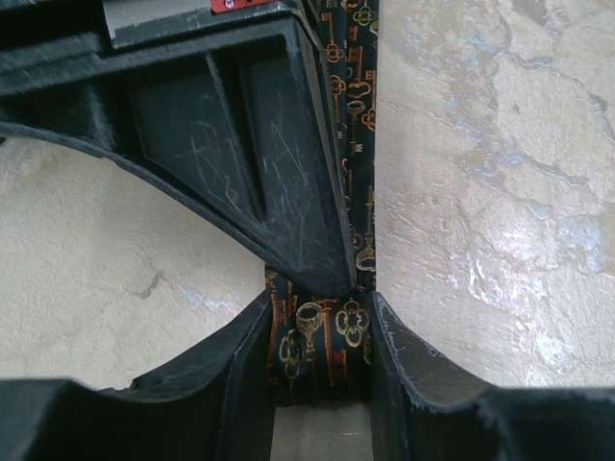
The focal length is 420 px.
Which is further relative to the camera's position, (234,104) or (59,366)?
(59,366)

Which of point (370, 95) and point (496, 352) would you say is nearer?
point (496, 352)

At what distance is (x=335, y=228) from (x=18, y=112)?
87 mm

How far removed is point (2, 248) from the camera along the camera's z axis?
0.188 m

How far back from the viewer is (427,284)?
0.153m

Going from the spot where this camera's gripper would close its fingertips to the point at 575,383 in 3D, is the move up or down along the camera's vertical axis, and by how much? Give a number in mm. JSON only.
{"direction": "down", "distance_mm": 27}

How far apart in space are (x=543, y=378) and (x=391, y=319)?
2.65 inches

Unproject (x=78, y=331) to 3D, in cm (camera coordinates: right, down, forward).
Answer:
(-8.8, 3.9, 16.7)

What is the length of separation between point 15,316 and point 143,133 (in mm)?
110

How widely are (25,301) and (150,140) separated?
0.107 meters

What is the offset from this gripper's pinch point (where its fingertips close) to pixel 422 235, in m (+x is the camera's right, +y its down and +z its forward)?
(0.039, -0.023, 0.013)

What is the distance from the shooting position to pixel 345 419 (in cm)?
13.9

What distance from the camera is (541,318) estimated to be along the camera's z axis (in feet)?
0.465

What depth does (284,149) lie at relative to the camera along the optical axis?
0.106 meters

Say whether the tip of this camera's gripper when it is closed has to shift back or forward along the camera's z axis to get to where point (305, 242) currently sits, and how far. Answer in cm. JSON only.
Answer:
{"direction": "back", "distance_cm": 3.0}

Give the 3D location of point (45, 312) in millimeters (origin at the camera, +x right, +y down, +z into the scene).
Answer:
(-103, 33, 173)

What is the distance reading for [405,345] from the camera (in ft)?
0.304

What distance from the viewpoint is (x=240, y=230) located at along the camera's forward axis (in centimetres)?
11.9

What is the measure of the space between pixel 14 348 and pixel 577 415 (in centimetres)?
19.4

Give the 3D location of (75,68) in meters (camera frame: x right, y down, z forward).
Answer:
(-0.055, -0.038, 0.103)

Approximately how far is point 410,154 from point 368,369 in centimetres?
9.4

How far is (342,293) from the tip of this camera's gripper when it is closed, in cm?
2.0

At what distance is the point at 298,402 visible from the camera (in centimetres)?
13.1

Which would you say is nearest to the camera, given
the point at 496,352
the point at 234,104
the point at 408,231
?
the point at 234,104

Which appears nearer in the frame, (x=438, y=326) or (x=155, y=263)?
(x=438, y=326)

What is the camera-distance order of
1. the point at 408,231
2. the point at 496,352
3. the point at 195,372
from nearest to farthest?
the point at 195,372 → the point at 496,352 → the point at 408,231

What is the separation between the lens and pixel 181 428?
54mm
